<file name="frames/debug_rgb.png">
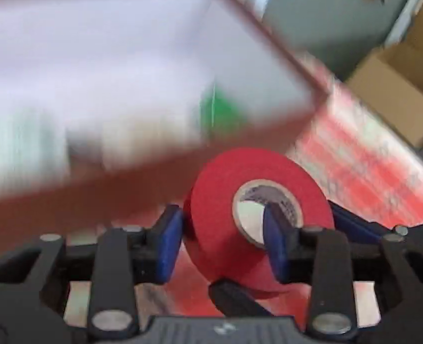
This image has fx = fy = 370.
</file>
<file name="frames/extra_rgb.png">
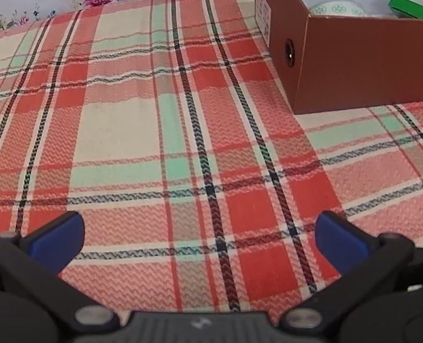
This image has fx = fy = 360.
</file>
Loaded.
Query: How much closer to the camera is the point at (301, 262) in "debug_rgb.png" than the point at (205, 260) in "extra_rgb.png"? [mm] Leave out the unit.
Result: 128
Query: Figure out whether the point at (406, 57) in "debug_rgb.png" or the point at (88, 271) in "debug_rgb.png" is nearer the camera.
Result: point at (88, 271) in "debug_rgb.png"
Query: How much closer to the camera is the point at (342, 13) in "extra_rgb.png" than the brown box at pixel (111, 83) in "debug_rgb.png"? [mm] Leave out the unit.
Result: 90
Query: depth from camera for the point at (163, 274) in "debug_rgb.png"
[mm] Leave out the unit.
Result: 103
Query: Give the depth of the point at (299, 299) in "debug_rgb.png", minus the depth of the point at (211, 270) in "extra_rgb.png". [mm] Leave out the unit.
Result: 35
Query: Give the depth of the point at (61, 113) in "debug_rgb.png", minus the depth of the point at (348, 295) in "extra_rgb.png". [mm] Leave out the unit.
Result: 242
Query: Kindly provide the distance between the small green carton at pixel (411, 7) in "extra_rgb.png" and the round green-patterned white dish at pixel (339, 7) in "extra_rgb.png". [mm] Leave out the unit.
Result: 187
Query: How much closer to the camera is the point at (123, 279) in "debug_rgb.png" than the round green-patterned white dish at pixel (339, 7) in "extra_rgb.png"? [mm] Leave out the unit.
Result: 188
